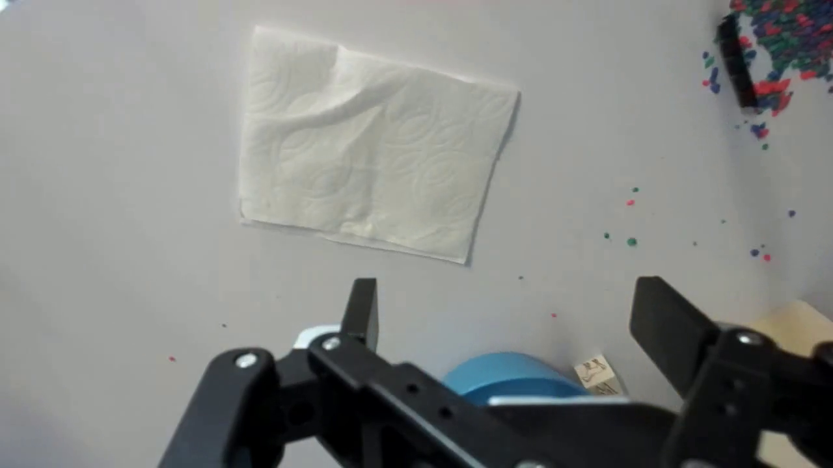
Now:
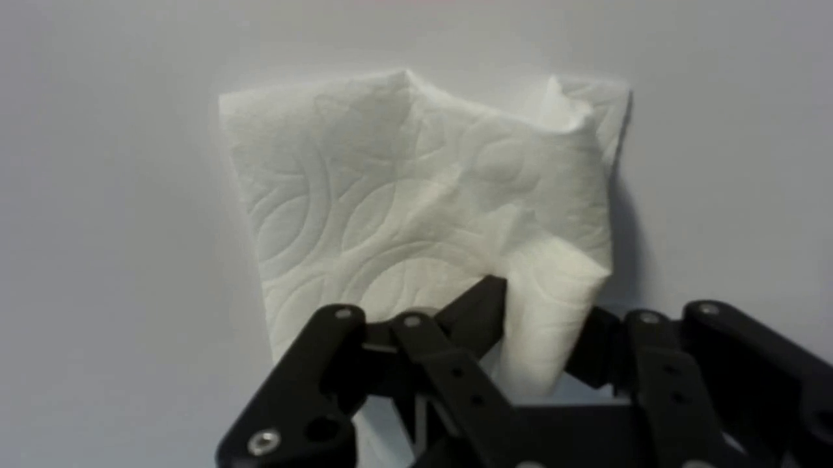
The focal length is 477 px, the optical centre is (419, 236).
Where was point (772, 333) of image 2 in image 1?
on the gripper
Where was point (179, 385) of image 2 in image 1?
[298, 230]
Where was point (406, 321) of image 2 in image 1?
on the gripper
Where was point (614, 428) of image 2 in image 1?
on the gripper
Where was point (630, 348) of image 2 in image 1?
on the gripper
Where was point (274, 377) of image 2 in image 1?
on the gripper
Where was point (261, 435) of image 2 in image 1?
on the gripper
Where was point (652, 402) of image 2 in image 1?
on the gripper
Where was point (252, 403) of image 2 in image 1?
on the gripper
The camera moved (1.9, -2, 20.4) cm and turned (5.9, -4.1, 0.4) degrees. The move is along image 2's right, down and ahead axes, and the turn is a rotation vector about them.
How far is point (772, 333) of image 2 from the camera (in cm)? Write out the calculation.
Match in image 1: it moves with the camera, so can't triangulate
Estimated depth ≈ 11.7 cm
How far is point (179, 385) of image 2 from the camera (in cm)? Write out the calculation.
Match in image 1: (298, 230)
Lens distortion: small
Corrected for the turn = (298, 230) rotated by (-5.9, 4.1, -0.4) degrees = (333, 280)
Disparity in x = 333 − 179 = 154 px
Pixels from centre = 333 − 419 = -86 px
Depth = (focal length × move right − pixels from centre × move ahead) / disparity = (477 × 1.9 − (-86) × 20.4) / 154 = (906.3 − (-1754.4)) / 154 = 2660.7 / 154 = 17.3 cm
